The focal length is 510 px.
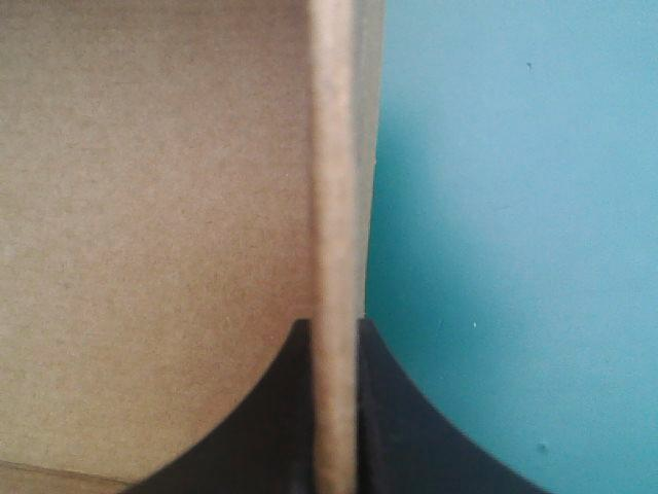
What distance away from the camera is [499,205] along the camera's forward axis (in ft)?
0.758

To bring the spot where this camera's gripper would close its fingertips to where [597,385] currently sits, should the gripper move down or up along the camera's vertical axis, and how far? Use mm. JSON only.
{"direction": "down", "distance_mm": 37}

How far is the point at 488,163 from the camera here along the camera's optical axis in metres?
0.233

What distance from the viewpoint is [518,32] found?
0.234m

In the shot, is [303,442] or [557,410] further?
[557,410]

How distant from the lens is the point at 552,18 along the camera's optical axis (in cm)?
23.1

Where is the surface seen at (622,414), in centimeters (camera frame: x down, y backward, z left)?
(8.1, -21.6, -12.4)

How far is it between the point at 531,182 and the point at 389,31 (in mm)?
98

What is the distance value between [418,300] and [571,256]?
69 millimetres

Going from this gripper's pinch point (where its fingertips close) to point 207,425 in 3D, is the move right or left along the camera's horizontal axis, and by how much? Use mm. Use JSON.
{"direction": "left", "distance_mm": 40}

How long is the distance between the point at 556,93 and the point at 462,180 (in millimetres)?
56

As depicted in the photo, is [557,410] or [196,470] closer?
[196,470]

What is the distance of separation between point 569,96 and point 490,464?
203 mm

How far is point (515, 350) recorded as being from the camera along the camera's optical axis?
0.226m

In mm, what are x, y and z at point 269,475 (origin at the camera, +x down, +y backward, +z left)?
(31, -62, 7)

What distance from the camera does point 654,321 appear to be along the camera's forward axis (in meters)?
0.216

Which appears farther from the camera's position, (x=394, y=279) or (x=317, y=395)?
(x=394, y=279)

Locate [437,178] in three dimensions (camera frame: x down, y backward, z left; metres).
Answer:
(-0.021, -0.237, -0.051)

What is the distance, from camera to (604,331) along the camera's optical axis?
22.0cm

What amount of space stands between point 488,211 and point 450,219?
0.017m

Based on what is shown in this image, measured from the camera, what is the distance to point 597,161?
0.224 metres

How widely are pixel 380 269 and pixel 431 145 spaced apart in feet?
0.206

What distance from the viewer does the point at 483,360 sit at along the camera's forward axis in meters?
0.229

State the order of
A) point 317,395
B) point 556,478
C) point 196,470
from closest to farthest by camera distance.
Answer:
point 196,470
point 317,395
point 556,478

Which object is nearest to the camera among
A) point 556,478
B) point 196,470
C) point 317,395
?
point 196,470

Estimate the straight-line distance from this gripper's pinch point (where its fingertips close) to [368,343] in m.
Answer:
0.020

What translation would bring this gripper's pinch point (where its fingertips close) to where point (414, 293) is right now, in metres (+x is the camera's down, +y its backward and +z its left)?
(0.001, -0.114, -0.039)
